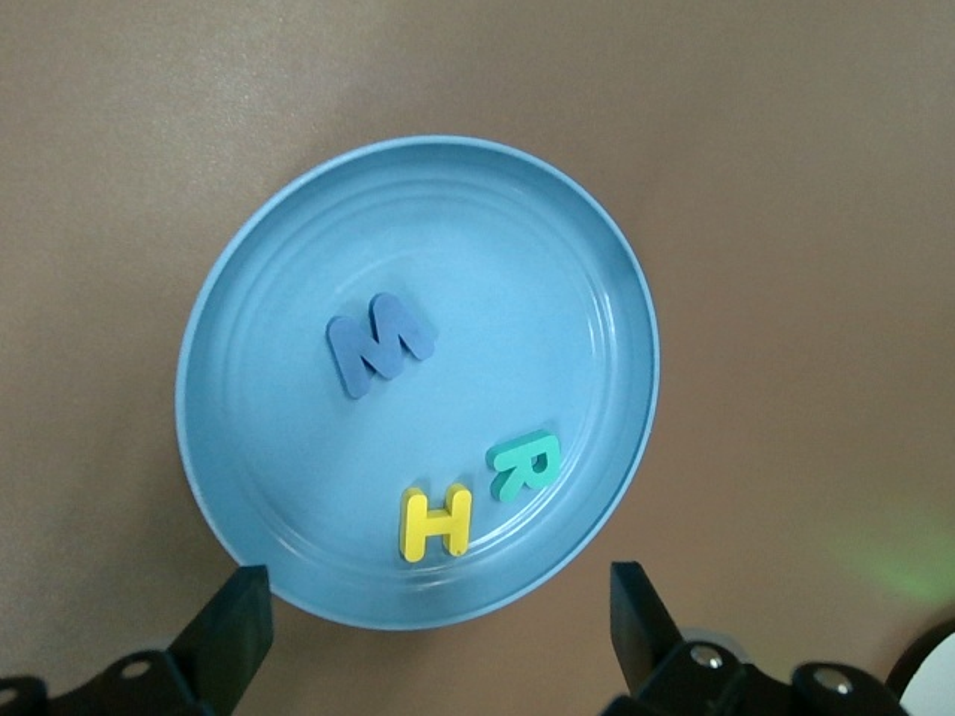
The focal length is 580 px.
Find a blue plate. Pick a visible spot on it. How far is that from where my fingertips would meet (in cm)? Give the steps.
Where the fingertips would meet: at (442, 570), depth ~ 16.4 cm
Blue plate: at (512, 269), depth ~ 25.0 cm
Forward = object depth - fingertip depth = 25.0 - 16.4 = 8.6 cm
Right of the fingertips ~ 2.5 cm
Down from the fingertips ~ -9.9 cm
Total distance = sqrt(forward**2 + right**2 + down**2) = sqrt(8.6**2 + 2.5**2 + (-9.9)**2) = 13.3 cm
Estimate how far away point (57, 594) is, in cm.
20.9
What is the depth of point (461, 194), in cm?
23.2
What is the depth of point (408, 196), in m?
0.23
